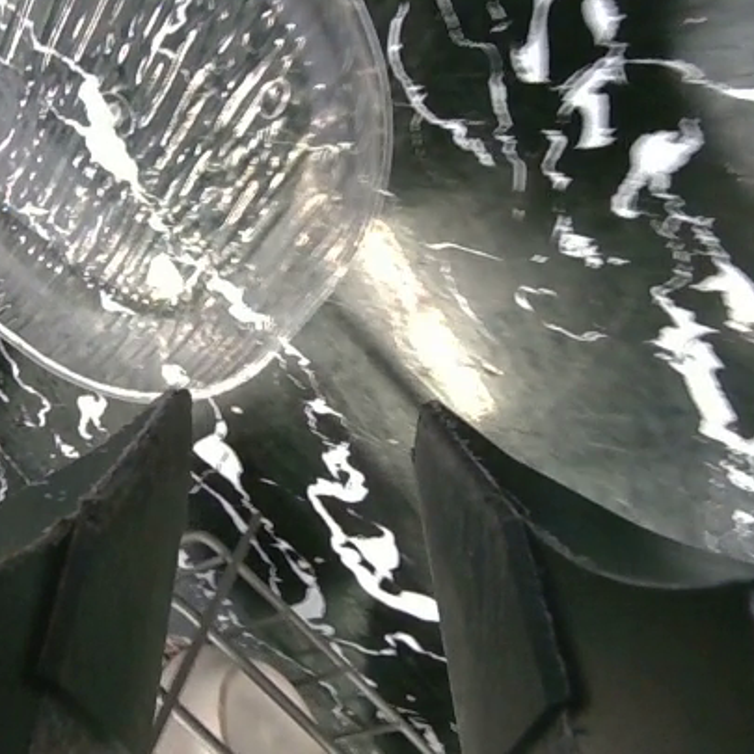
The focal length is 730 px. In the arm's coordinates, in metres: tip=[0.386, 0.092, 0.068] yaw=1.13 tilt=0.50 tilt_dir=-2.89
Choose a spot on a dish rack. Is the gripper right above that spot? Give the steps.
Dish rack: pixel (349, 717)
Spot straight below the gripper: (367, 293)
Offset right in the image: about -0.003 m
Offset up in the image: about -0.199 m
Image right, in the arm's axes = (cos(yaw), sin(yaw)) = (cos(1.13), sin(1.13)) = (0.427, 0.904)
Image up, in the arm's axes = (-sin(yaw), cos(yaw)) = (-0.904, 0.427)
Move = offset right * image right + offset up * image up = -0.003 * (0.427, 0.904) + (-0.199) * (-0.904, 0.427) = (0.179, -0.088) m
Goal = tip + move = (0.386, 0.092) + (0.179, -0.088) = (0.565, 0.004) m
Distance to move = sqrt(0.179^2 + (-0.088)^2) = 0.199 m
Lined up (within 0.02 m)? 0.199 >= 0.02, so no
